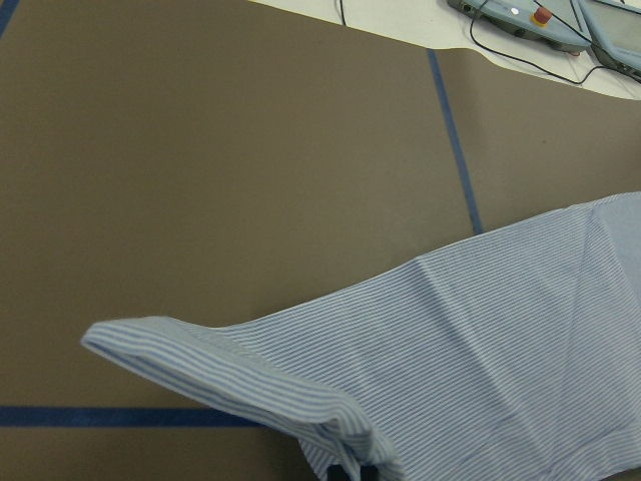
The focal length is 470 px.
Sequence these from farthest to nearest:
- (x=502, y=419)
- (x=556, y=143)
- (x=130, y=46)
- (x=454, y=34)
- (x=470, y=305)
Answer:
(x=454, y=34), (x=556, y=143), (x=130, y=46), (x=470, y=305), (x=502, y=419)

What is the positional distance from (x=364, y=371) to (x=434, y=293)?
8.8 cm

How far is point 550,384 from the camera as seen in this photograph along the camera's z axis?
0.348 m

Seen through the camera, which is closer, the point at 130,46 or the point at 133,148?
the point at 133,148

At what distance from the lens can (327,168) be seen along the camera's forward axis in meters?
0.388

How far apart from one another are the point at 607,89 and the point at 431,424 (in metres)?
0.822

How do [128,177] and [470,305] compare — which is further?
[470,305]

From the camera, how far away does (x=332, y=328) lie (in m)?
0.314

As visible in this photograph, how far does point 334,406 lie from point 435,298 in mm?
194

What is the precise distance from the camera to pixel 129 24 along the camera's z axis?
401mm

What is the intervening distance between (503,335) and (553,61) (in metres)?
0.689

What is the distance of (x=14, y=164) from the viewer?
303mm

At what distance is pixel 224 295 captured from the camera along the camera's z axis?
303mm

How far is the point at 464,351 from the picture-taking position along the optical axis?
338 millimetres

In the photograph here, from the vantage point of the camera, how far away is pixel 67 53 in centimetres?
36.4

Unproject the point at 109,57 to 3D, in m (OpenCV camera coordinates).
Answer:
(-0.170, -0.150, 0.375)

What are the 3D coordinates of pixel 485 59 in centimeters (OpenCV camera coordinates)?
(19.6, -21.9, 55.6)

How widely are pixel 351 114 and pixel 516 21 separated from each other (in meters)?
0.566

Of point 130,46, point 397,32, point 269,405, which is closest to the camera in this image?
point 269,405

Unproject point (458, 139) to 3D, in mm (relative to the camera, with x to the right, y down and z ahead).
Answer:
(136, -103, 464)

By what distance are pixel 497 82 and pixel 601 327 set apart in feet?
0.979

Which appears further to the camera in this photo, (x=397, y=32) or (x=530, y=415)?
(x=397, y=32)

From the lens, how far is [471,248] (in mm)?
388
